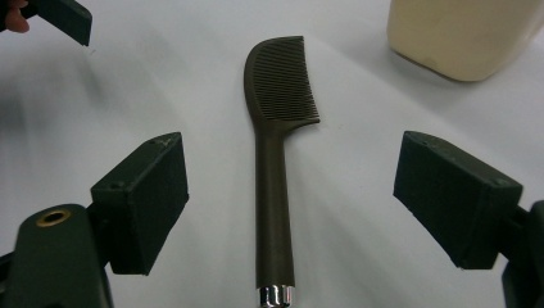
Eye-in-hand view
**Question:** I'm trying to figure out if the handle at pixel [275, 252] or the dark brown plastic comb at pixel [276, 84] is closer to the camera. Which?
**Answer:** The handle.

